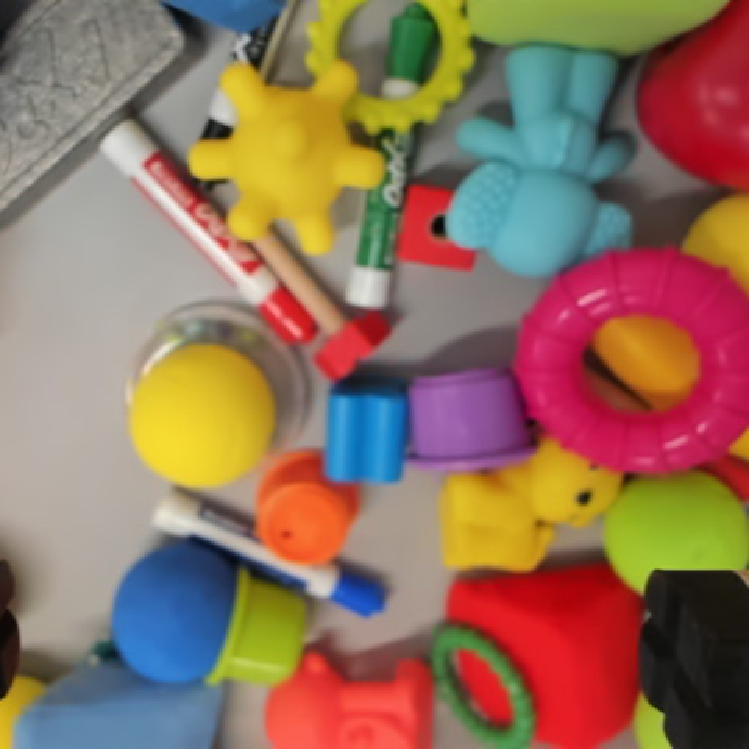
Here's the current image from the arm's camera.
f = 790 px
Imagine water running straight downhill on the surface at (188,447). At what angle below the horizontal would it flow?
6°

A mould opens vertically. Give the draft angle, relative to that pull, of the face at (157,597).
44°

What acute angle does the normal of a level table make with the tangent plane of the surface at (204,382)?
46°

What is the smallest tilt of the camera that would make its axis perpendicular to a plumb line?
74°

